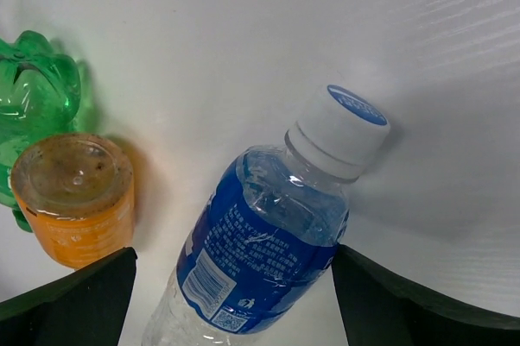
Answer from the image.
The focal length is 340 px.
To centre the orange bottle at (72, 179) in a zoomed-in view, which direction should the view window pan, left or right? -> left
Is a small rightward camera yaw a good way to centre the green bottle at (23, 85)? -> no
